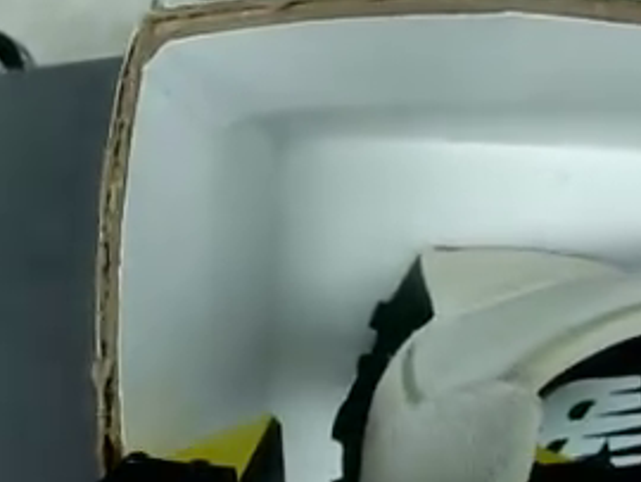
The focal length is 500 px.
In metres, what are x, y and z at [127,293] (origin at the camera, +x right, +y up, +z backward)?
(-0.034, -0.009, -0.084)

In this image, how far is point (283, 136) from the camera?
17.0 centimetres

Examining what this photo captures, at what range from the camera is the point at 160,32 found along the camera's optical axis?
8.3 centimetres

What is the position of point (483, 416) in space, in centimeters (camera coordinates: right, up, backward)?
(2.4, -2.7, -7.0)

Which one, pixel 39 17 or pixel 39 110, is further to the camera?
pixel 39 17

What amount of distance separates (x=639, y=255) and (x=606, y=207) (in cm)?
2.2

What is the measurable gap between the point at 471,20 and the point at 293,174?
106mm

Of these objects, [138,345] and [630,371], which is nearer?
[138,345]

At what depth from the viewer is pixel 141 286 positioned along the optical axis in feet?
0.29

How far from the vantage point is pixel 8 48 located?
1.562 feet

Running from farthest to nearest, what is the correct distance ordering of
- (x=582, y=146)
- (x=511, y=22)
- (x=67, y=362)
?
(x=67, y=362)
(x=582, y=146)
(x=511, y=22)

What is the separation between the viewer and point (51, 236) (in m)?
0.20

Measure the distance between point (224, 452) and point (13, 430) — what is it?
0.18 metres

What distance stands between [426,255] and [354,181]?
3.6cm

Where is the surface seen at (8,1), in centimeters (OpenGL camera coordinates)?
(-96.2, 70.2, -117.1)

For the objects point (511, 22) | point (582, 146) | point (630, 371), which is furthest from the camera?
point (582, 146)

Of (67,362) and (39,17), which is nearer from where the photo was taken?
(67,362)

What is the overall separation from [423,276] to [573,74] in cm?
8.1

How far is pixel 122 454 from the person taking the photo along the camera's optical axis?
8.2 centimetres

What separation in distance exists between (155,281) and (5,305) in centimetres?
16.4

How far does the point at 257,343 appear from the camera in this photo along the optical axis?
16.4 centimetres

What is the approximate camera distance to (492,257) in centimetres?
15.8

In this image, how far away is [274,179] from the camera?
0.17 meters
